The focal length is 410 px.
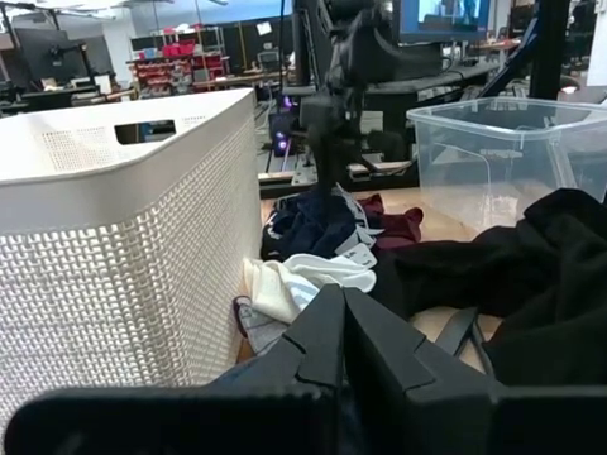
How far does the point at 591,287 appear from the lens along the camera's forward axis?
29.9cm

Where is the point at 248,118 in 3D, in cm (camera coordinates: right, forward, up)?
(-5.9, 44.3, 11.8)

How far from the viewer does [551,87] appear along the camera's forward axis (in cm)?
68.9

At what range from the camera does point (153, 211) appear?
0.196m

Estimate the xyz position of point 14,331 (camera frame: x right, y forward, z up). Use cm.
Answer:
(-14.2, 19.9, -5.1)

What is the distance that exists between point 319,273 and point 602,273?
21.8 cm

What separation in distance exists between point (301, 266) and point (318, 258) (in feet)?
0.067

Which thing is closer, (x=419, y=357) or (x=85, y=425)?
(x=85, y=425)

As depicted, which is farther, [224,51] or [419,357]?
[224,51]

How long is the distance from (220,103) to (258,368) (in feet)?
1.547

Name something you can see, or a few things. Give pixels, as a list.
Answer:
- cloth (320,226)

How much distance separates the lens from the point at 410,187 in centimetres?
74.1

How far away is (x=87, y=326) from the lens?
20.0 centimetres

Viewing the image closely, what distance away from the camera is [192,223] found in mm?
249

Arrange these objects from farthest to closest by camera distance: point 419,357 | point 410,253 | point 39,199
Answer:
point 410,253, point 39,199, point 419,357

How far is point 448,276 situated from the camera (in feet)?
1.336

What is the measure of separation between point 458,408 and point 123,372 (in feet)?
0.688

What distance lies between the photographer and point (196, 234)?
257mm
